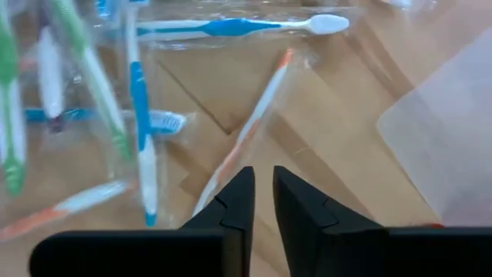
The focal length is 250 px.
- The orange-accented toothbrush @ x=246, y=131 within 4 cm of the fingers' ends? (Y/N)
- N
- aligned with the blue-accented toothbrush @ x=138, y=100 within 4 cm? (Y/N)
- N
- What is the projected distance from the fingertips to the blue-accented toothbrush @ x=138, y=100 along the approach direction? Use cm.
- 7.3 cm
